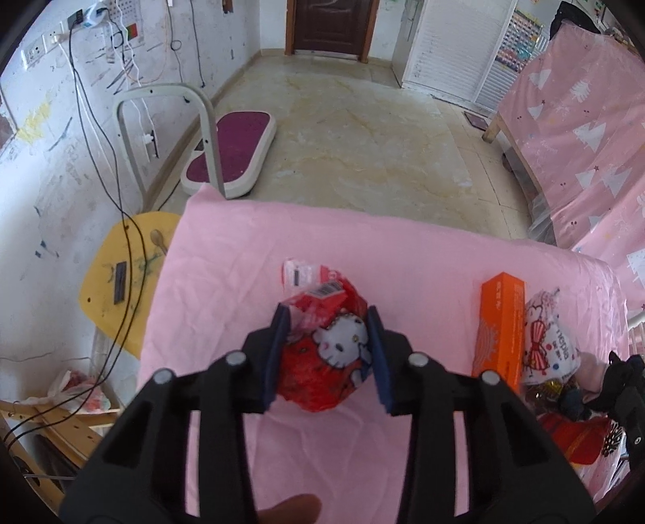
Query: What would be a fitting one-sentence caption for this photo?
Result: A black gripper reaches over a table in a lived-in room with scribbled walls.
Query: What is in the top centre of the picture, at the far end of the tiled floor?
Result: It is a dark brown door in a wooden frame.
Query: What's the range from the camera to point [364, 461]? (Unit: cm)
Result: 9.4 centimetres
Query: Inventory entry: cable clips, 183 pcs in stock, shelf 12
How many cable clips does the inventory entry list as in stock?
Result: The entry lists 183 pcs of cable clips in stock.
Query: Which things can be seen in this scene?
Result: In view are a black gripper, a pink-covered table, a red cartoon packet, an orange box, a printed bag, a yellow stool, black cables, a step platform with a handle and a door.
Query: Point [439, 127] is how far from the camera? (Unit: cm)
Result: 155.6 centimetres
